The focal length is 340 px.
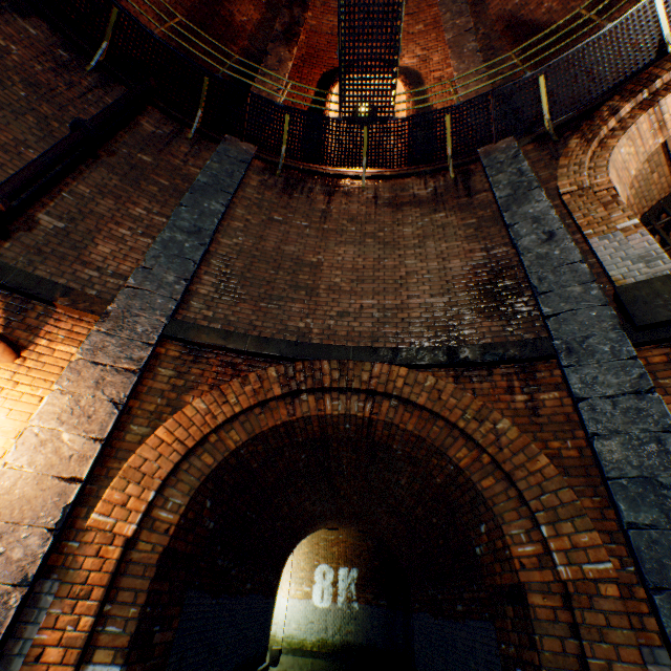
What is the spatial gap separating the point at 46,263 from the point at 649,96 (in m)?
9.41

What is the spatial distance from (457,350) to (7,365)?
5.04m

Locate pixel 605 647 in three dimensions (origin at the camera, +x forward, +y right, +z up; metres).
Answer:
(2.44, 1.96, -2.27)

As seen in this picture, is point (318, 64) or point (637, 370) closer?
point (637, 370)

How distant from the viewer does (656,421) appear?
3062 millimetres

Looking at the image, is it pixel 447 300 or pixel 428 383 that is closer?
pixel 428 383

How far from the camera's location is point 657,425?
3045 mm

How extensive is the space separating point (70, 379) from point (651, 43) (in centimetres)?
976

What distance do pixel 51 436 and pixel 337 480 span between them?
21.1 ft

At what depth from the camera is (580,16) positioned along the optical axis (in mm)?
7230

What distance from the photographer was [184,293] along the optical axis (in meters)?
4.66

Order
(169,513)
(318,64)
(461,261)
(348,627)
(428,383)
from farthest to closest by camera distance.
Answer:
(348,627), (318,64), (461,261), (428,383), (169,513)

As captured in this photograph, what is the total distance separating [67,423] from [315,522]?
428 inches

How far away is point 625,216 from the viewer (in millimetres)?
4715

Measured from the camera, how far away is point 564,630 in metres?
2.66

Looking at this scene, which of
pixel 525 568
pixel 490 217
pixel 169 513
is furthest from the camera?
pixel 490 217

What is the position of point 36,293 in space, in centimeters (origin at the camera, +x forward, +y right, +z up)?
(388, -346, 49)

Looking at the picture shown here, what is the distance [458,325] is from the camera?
4.67 m

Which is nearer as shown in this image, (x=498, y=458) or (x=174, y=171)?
(x=498, y=458)

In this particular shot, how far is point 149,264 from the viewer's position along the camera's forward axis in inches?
183

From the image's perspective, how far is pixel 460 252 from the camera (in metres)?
5.56

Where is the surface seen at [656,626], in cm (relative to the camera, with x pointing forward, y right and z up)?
(249, 239, -216)

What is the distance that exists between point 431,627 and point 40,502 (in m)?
9.59
